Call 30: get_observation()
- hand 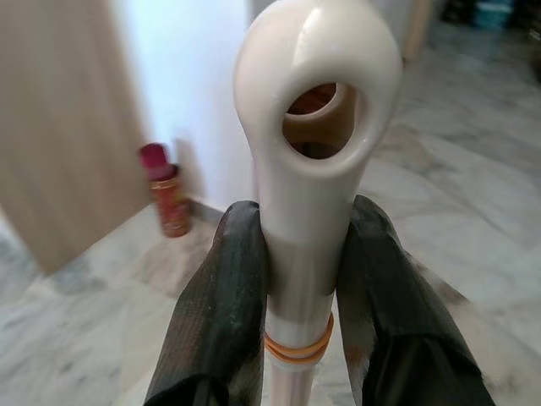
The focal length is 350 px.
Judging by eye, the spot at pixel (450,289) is 101 centimeters from the camera.
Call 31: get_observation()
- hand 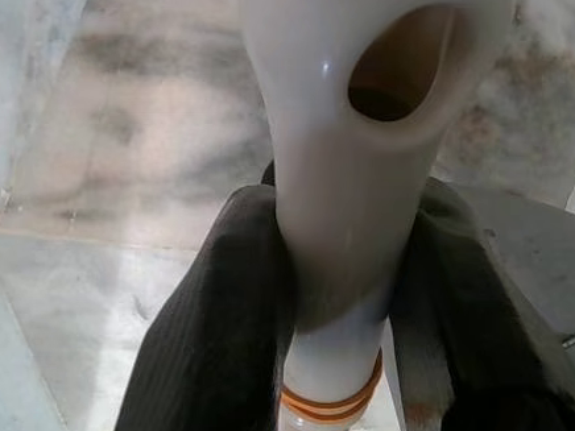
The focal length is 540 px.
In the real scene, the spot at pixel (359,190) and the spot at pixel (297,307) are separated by 3 centimeters, point to point.
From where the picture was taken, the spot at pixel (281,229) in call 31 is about 8 centimeters away.
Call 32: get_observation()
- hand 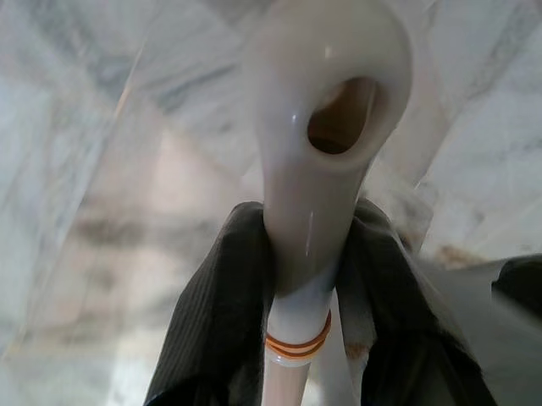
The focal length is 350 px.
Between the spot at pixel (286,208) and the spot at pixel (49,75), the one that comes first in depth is the spot at pixel (286,208).
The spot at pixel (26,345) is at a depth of 62 centimeters.
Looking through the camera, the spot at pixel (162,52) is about 61 centimeters away.
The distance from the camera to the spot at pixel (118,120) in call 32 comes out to 61 centimeters.
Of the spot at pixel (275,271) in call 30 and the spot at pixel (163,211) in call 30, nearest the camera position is the spot at pixel (275,271) in call 30.
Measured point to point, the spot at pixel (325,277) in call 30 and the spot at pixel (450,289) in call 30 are 108 centimeters apart.
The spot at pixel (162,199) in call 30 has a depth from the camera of 104 centimeters.
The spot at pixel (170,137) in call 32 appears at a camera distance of 62 centimeters.
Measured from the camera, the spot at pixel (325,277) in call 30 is 9 centimeters away.
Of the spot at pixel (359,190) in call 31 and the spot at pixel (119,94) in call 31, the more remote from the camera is the spot at pixel (119,94) in call 31.
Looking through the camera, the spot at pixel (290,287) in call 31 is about 8 centimeters away.
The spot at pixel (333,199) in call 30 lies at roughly 7 centimeters from the camera.
